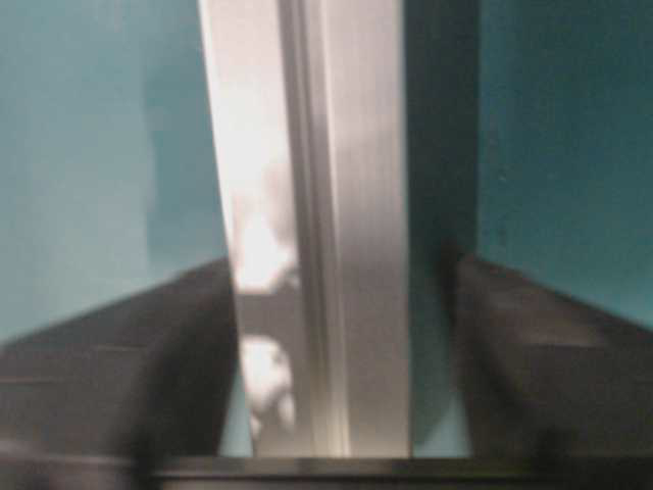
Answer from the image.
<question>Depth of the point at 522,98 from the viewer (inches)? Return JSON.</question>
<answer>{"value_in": 6.0}</answer>
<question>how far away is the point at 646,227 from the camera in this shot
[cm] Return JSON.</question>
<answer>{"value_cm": 16.3}</answer>
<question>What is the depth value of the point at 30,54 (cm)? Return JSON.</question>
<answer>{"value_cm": 15.1}</answer>
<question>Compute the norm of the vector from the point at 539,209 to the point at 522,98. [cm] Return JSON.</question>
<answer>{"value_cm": 2.7}</answer>
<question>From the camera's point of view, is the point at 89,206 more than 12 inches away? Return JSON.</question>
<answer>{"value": false}</answer>
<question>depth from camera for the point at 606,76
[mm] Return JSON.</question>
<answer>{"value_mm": 151}</answer>
